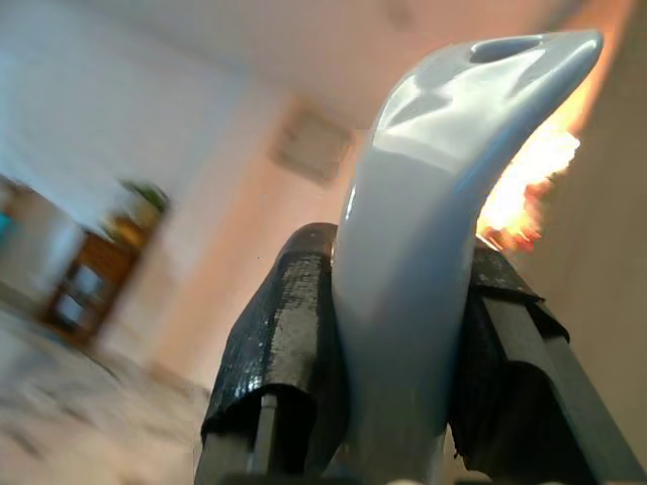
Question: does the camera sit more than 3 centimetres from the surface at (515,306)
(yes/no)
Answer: Yes.

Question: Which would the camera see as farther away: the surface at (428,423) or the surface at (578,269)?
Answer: surface at (578,269)

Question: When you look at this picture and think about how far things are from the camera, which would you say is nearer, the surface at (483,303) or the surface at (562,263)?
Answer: surface at (483,303)

